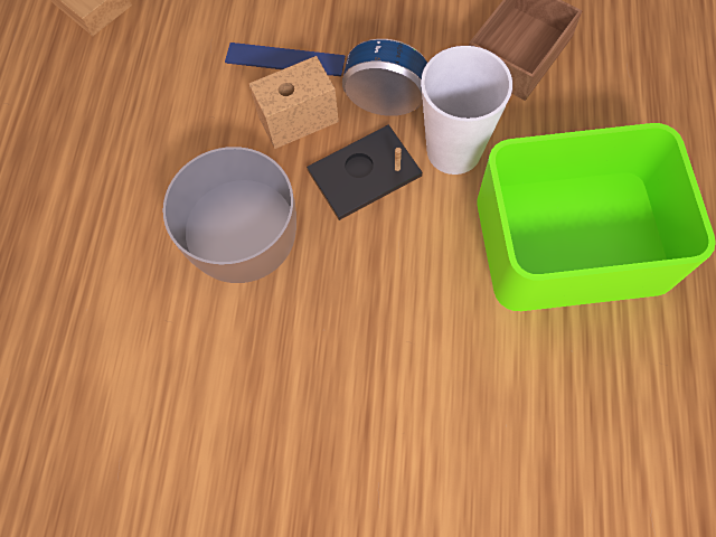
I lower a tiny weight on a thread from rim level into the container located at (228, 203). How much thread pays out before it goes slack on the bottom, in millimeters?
54 mm
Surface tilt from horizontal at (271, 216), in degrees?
0°
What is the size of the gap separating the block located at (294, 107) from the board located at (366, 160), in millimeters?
34 mm
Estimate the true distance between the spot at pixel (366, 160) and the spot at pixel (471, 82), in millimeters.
130 mm
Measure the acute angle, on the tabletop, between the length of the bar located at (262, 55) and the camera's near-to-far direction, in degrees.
76°
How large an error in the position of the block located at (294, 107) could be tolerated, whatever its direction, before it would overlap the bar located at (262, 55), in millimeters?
21 mm
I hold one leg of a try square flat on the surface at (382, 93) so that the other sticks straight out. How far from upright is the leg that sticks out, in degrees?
90°
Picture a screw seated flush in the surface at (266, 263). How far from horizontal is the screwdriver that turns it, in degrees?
4°
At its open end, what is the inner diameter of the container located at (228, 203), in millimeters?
114 mm
